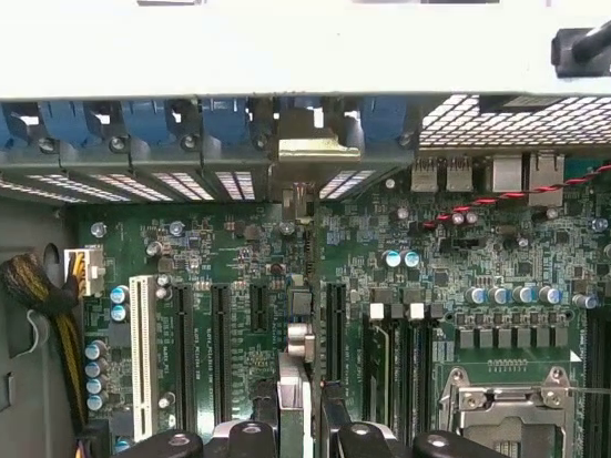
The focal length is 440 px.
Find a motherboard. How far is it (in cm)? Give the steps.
Pixel: (448, 313)
Edge pixels: (88, 364), (609, 317)
Span in the image = sqrt((609 - 88)**2 + (364 - 317)**2) = 523 px
Physical span ~ 27.6 cm
Distance = focal length * physical span / span in the image = 440 * 27.6 / 523 = 23.2 cm
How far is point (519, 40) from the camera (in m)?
0.084
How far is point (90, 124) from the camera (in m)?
0.114
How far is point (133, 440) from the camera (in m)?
0.234
